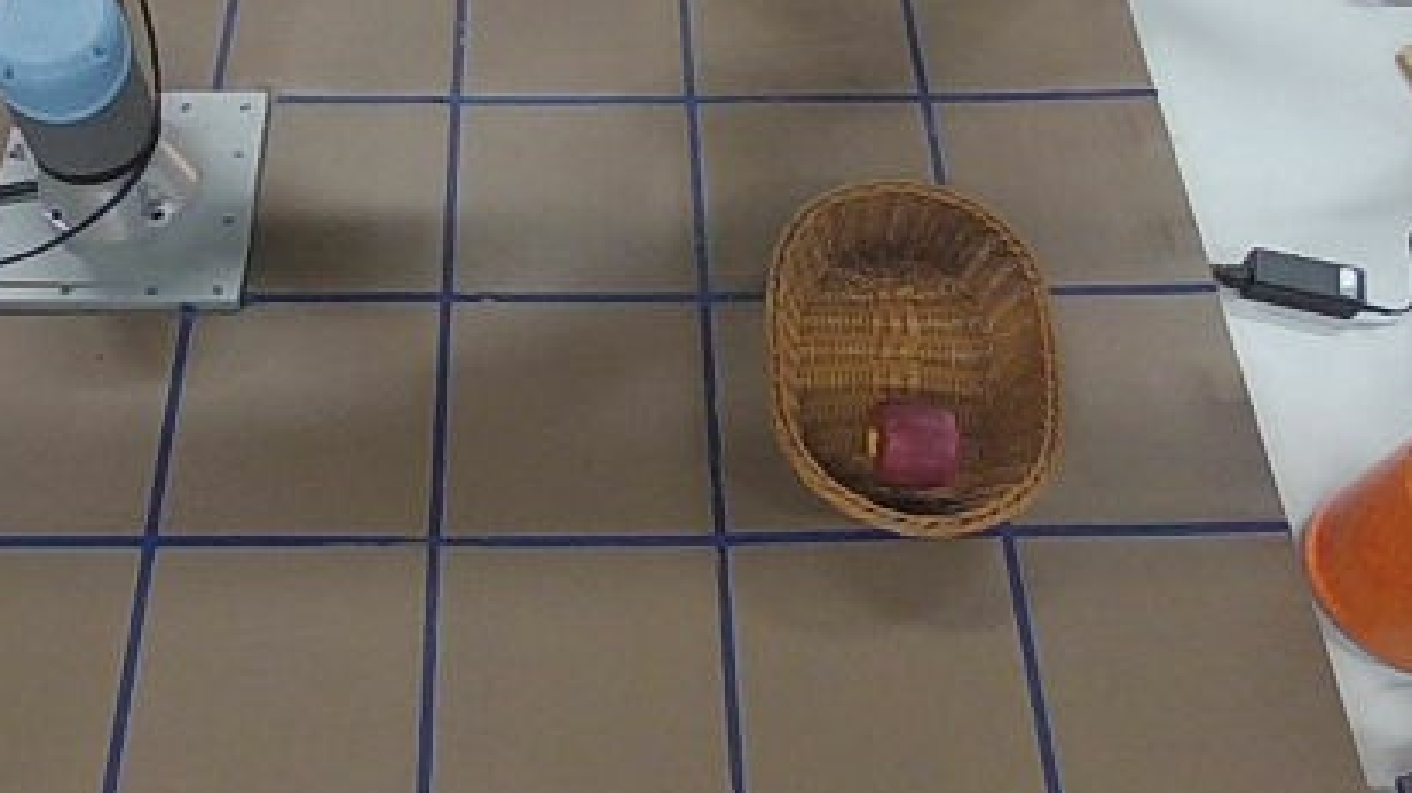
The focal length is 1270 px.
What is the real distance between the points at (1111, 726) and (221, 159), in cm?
93.6
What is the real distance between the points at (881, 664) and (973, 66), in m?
0.65
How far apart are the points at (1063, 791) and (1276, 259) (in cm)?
62.4
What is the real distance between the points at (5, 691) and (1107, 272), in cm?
102.6
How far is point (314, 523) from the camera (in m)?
1.07
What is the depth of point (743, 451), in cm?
109.9
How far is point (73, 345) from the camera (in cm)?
115.4
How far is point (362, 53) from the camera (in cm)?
133.5
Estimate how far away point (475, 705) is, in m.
1.00
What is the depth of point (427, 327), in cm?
116.3
